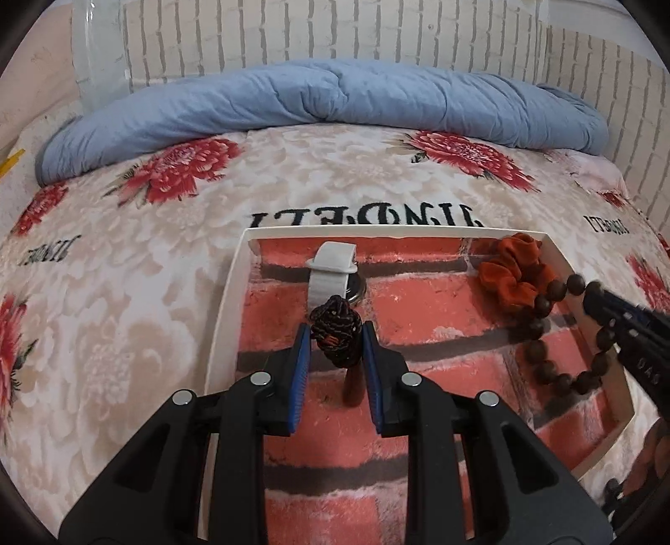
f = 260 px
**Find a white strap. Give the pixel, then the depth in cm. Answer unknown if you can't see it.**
(x=330, y=273), 14.4 cm

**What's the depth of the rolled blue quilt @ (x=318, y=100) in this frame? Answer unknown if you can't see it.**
46.8 cm from the camera.

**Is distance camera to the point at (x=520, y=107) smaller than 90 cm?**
yes

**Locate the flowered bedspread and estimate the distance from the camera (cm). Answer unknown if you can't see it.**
(x=125, y=260), 22.1 cm

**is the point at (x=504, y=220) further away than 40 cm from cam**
no

